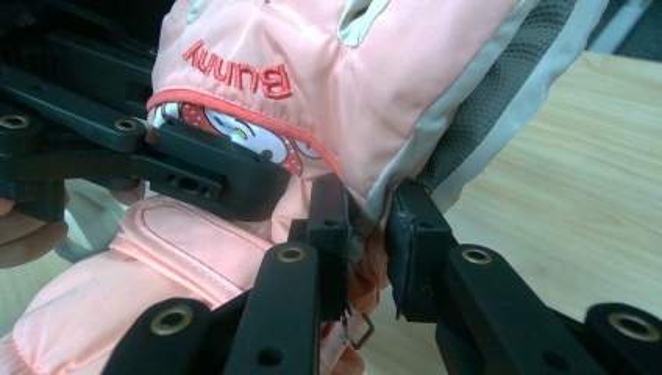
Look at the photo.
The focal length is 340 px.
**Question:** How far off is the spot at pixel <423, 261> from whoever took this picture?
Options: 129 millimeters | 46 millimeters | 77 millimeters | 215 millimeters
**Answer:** 77 millimeters

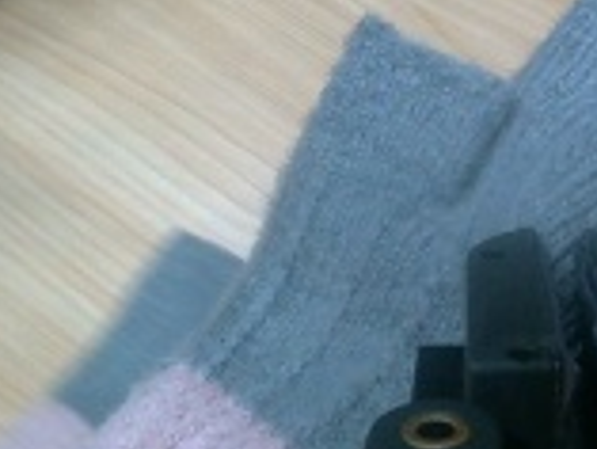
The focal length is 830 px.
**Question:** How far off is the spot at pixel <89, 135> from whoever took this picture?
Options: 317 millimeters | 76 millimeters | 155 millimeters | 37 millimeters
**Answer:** 317 millimeters

